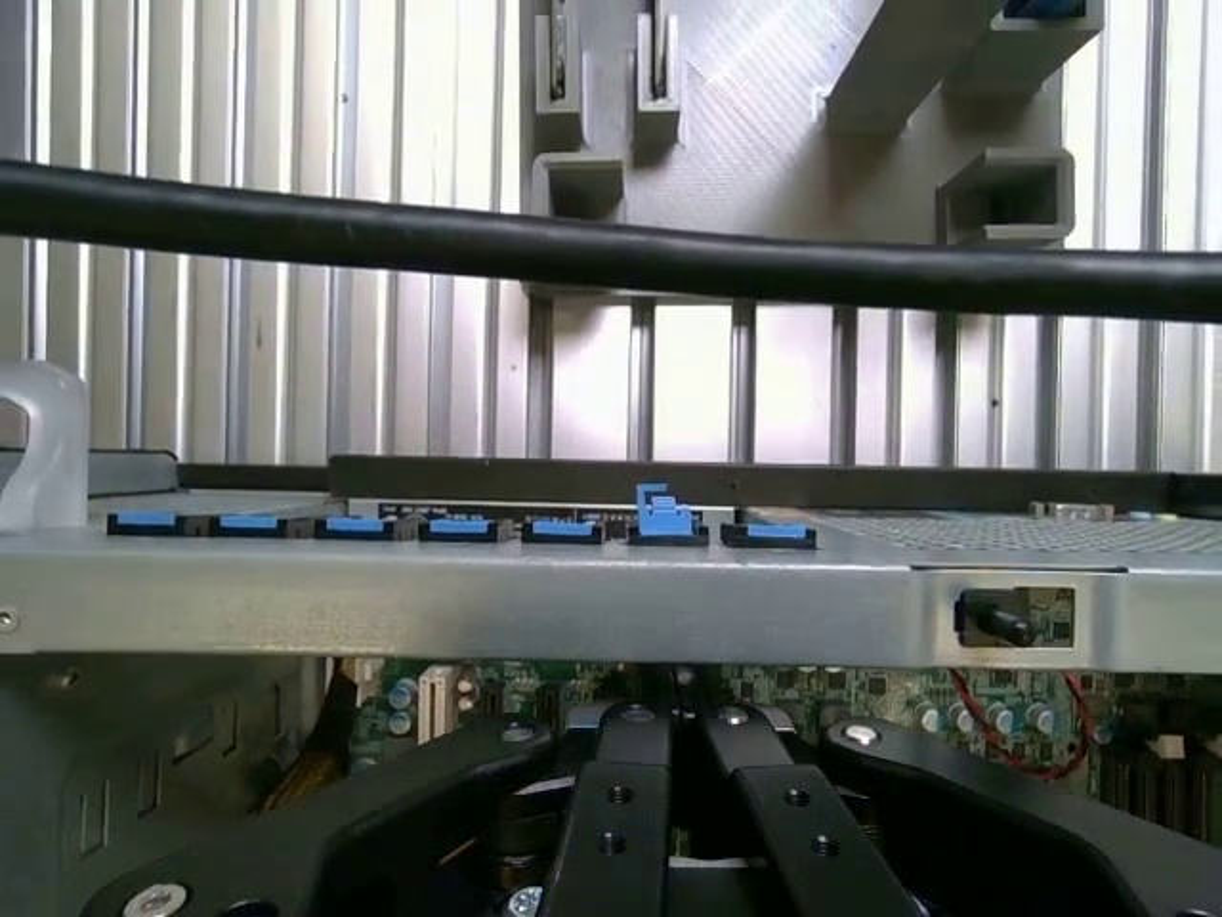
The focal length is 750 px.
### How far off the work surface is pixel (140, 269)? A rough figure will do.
0 cm

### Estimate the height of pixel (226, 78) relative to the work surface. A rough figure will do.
0 cm

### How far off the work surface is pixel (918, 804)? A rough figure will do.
19 cm

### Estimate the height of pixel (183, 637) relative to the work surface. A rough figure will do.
17 cm

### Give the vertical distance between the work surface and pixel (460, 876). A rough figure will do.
19 cm

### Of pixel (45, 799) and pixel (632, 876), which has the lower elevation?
pixel (45, 799)

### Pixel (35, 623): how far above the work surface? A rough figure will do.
17 cm

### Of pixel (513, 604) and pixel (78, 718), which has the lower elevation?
pixel (78, 718)

